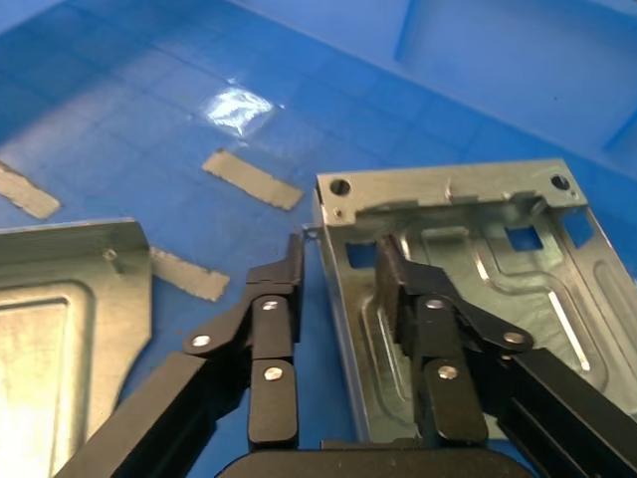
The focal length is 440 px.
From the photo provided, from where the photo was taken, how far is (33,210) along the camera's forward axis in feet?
0.652

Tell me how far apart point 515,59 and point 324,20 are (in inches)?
4.96

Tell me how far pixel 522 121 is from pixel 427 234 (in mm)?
151

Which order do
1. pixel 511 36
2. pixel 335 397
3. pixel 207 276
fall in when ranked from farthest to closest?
pixel 511 36 → pixel 207 276 → pixel 335 397

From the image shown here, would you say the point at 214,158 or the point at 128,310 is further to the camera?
the point at 214,158

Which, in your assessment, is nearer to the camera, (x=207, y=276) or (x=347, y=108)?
(x=207, y=276)

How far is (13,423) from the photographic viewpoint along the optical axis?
0.499ft

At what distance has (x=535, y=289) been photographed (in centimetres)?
16.8

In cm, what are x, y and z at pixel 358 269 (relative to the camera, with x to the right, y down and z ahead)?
(1.6, 1.2, 17.0)

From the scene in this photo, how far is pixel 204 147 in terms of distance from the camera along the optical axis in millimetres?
236

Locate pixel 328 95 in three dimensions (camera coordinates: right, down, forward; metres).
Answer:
(0.007, -0.091, 0.275)

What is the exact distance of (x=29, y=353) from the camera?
6.54 inches

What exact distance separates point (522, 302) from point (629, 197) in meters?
0.150

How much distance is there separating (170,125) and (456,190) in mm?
160

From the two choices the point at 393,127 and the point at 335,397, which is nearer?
the point at 335,397

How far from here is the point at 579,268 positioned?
6.83 inches

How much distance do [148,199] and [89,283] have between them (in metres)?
0.049

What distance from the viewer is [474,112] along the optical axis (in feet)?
0.937

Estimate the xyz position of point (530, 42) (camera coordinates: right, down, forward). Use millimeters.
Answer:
(120, -111, 244)

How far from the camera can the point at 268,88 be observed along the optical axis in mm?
270

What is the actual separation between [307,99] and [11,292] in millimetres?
186

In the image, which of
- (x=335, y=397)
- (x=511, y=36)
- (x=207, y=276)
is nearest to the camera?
(x=335, y=397)

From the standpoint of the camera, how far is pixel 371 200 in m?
0.165
